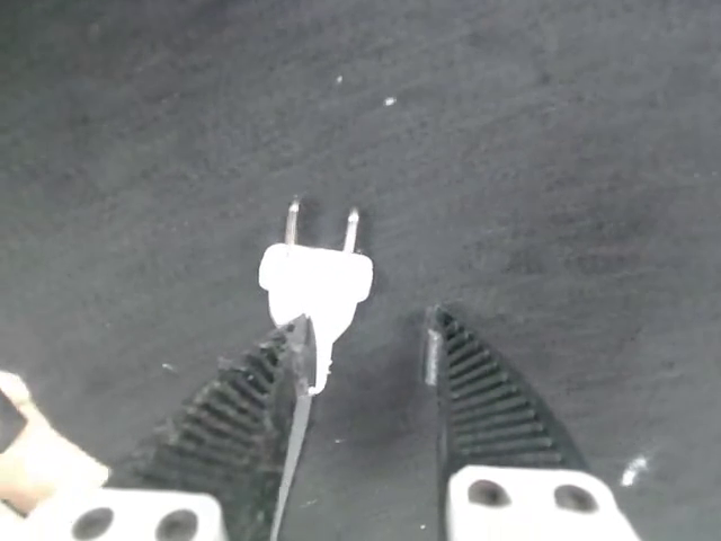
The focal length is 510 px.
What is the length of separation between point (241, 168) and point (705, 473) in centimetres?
16.2

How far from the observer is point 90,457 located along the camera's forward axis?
0.143 m

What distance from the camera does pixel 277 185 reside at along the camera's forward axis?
0.112 meters

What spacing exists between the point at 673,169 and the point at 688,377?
0.060 metres

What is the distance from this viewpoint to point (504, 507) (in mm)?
74

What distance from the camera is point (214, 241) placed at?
11.7 centimetres

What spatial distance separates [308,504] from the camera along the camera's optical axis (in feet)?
0.504

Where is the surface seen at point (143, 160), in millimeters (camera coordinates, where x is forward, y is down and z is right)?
(109, -22, -44)

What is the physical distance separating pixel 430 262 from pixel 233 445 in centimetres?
6.0

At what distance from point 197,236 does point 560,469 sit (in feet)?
0.282

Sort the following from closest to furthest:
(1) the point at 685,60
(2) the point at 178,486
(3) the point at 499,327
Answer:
(2) the point at 178,486, (1) the point at 685,60, (3) the point at 499,327

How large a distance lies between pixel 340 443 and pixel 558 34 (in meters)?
0.114

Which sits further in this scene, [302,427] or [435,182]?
[302,427]

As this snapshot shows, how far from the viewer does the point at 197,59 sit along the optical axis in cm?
10.1

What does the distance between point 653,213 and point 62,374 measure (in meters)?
0.149

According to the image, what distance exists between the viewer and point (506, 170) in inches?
4.42

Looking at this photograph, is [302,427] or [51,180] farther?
[302,427]

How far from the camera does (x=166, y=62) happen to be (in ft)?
0.330

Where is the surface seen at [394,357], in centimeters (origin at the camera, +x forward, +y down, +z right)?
(13.2, 2.4, 1.1)

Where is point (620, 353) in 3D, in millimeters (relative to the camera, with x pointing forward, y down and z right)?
(134, 23, 69)

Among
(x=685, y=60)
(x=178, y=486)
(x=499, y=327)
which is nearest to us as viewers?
(x=178, y=486)

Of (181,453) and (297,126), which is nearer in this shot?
(181,453)

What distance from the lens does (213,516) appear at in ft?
0.234
